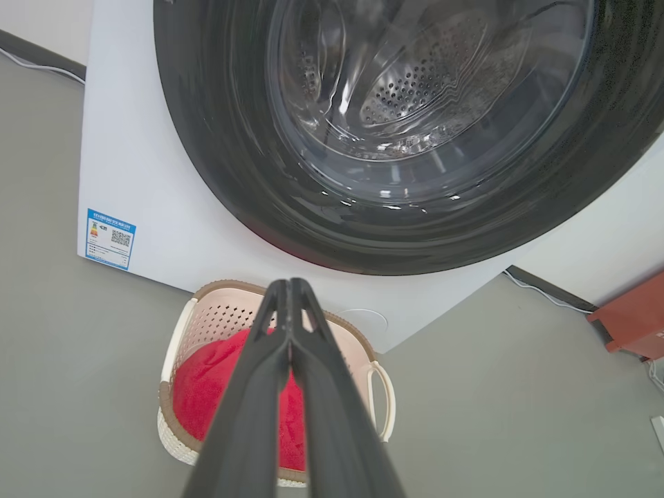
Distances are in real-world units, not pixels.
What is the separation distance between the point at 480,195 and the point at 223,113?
1.003 ft

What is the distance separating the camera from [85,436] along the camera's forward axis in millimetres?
384

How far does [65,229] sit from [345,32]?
55.2 centimetres

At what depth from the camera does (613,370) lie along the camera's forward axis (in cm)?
117.8

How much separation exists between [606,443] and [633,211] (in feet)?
2.052

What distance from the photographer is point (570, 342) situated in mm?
1155

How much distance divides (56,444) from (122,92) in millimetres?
422

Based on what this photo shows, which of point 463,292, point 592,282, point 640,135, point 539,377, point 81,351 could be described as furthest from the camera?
point 592,282

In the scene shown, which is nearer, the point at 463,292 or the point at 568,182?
the point at 568,182

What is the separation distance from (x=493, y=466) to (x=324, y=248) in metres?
0.593

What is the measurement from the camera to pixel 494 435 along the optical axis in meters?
0.749

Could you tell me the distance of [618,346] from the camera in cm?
122.5

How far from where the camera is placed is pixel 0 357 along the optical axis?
381mm

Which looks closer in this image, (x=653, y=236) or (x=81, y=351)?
(x=81, y=351)

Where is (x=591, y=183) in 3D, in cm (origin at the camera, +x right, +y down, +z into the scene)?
(27.8, -7.1, 38.5)

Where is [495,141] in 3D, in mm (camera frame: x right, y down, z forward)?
(187, -125, 405)

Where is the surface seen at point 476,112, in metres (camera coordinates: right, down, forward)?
(0.167, -0.160, 0.407)

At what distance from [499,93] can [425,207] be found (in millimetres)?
147

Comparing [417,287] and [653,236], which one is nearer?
[417,287]

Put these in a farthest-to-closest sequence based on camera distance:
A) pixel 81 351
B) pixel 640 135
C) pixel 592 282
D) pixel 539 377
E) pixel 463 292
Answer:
pixel 592 282, pixel 539 377, pixel 463 292, pixel 81 351, pixel 640 135

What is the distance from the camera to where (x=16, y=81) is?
0.671 meters

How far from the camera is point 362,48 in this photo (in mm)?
352

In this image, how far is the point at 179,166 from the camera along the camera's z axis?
395mm
